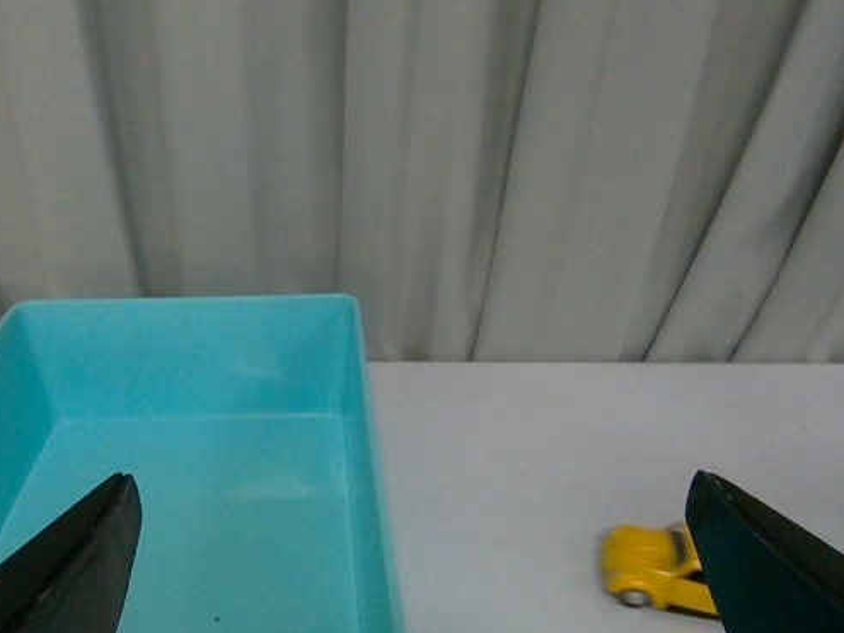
- How far forward, along the gripper's axis, is the rectangular turquoise plastic bin near <370, 480> from the tips of the jaws?
- Approximately 6.8 inches.
